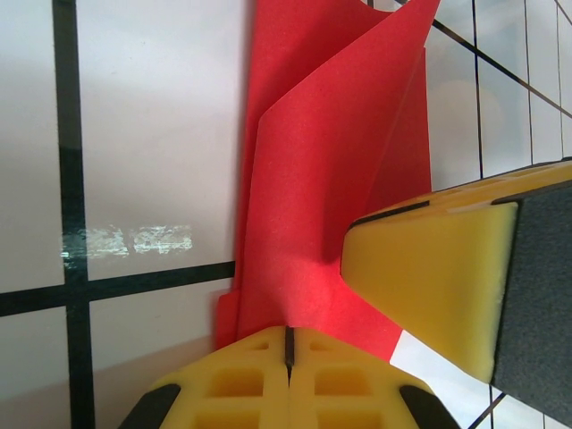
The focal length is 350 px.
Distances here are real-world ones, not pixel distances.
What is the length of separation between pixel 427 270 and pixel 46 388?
0.250 feet

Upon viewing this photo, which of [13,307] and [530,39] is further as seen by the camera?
[530,39]

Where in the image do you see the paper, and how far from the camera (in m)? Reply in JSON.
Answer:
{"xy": [322, 178], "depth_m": 0.097}

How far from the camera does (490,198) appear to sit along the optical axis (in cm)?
7.3

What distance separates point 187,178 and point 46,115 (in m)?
0.029

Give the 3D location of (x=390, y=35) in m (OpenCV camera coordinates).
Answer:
(0.033, -0.057, 0.109)

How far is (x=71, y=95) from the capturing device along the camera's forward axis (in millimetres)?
67

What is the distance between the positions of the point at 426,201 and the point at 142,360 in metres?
0.078

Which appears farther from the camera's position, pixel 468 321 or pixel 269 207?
pixel 269 207

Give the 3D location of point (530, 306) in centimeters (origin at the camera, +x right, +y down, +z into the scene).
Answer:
(4.5, 1.6, 6.4)

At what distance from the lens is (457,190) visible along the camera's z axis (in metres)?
0.103

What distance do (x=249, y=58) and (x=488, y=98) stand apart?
0.174m

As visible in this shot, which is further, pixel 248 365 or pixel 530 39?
pixel 530 39

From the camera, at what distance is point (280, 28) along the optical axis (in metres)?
0.098

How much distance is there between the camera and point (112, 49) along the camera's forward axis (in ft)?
0.235

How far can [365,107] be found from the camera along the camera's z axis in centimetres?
10.7

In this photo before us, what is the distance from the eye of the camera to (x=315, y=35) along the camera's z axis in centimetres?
10.6

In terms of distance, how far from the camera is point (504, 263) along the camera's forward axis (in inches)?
2.55
